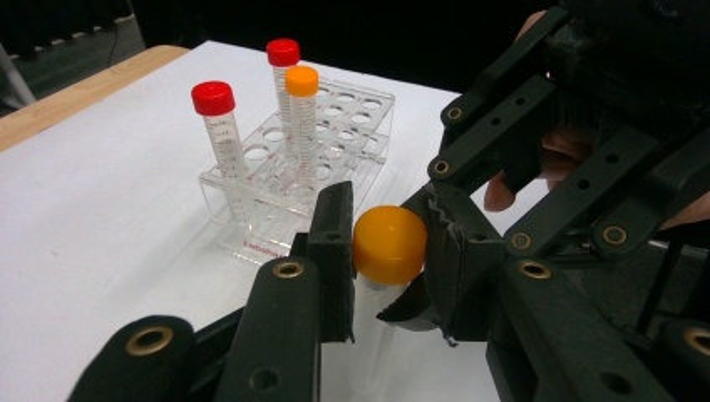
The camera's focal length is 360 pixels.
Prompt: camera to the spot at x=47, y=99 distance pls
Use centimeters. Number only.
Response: 44.5

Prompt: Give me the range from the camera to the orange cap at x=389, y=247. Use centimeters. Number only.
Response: 8.5

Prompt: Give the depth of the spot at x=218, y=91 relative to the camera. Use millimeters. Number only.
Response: 190

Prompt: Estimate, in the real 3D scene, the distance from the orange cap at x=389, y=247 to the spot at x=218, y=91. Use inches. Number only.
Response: 5.9

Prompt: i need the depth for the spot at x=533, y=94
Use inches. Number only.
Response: 4.8

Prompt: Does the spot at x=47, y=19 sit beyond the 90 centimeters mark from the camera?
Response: Yes

